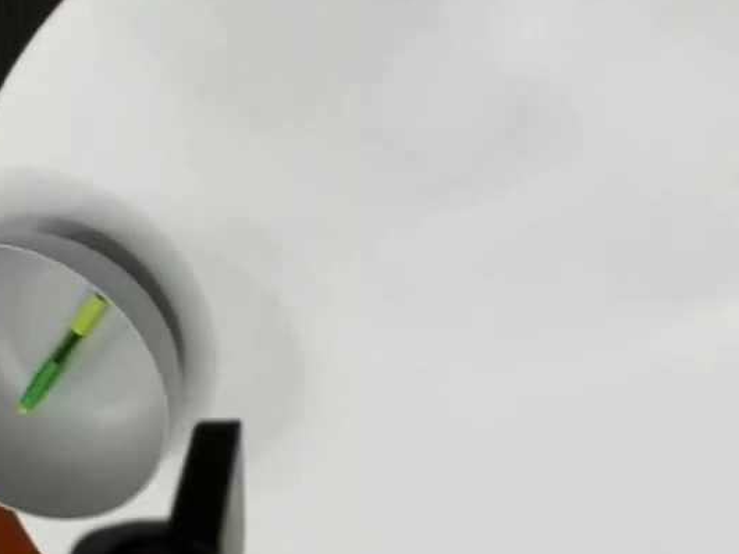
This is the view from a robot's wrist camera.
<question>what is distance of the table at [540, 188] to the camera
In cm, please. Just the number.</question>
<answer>50.8</answer>
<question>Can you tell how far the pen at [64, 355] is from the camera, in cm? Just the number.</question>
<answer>60.5</answer>
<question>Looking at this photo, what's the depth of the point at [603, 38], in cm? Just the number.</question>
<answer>47.3</answer>
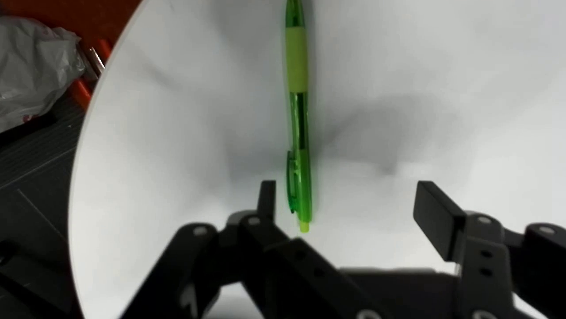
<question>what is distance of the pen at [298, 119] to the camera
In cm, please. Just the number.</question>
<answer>18.5</answer>
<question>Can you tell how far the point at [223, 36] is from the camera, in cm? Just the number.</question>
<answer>16.5</answer>
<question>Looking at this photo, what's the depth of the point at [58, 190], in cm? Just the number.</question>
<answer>101.1</answer>
